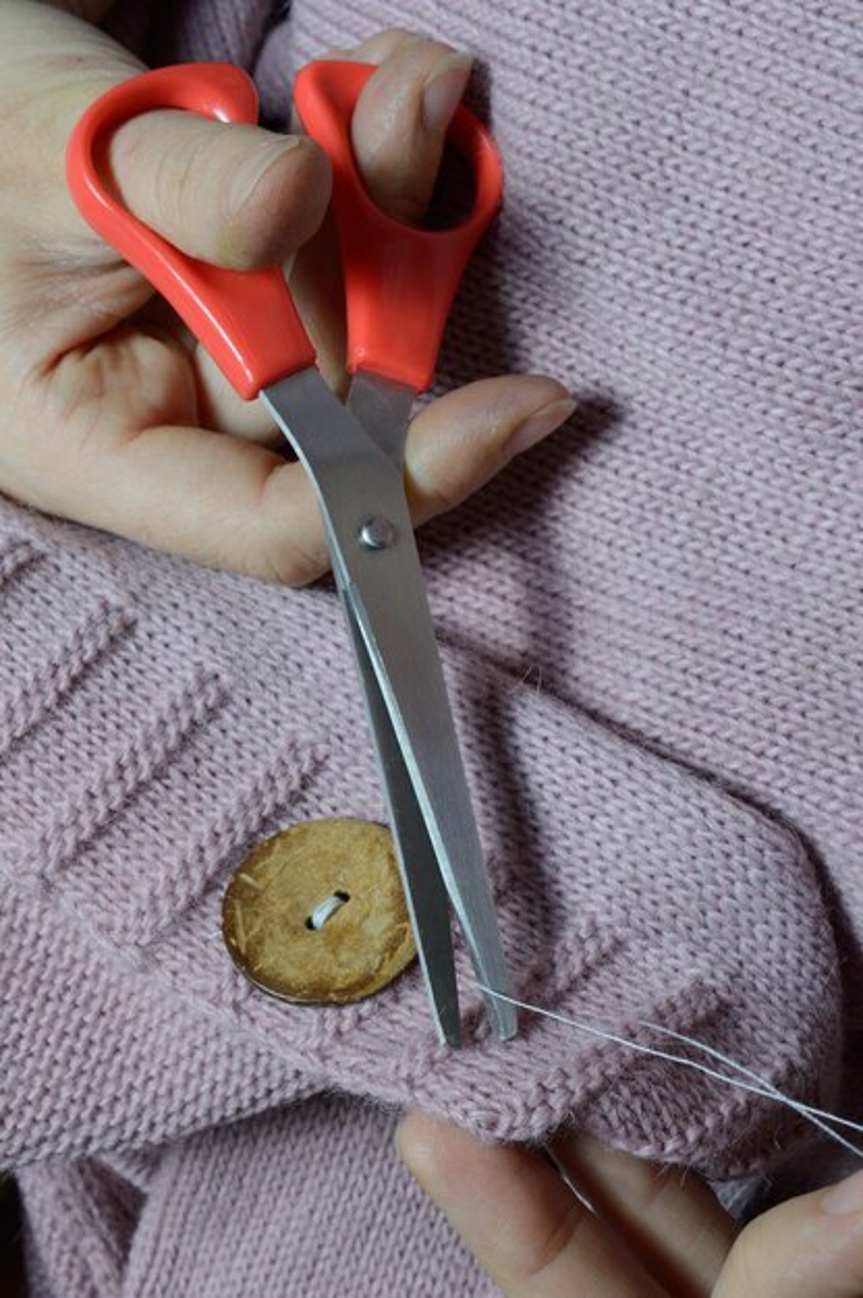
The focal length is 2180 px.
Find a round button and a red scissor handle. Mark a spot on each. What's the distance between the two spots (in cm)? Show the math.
Round button: pixel (320, 913), depth ≈ 30.8 cm
Red scissor handle: pixel (187, 283), depth ≈ 30.2 cm
Gap in the image plane ≈ 9.0 cm
Depth gap = 30.8 - 30.2 = 0.6 cm
Straight-line distance = sqrt(gap in the image plane^2 + depth gap^2) = sqrt(9.0^2 + 0.6^2) = 9.0 cm
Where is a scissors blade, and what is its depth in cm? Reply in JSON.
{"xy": [399, 643], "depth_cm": 29.8}
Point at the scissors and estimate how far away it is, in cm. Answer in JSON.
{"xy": [349, 459], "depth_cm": 30.3}
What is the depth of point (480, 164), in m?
0.332
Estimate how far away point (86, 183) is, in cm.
30.5
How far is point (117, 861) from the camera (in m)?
0.321
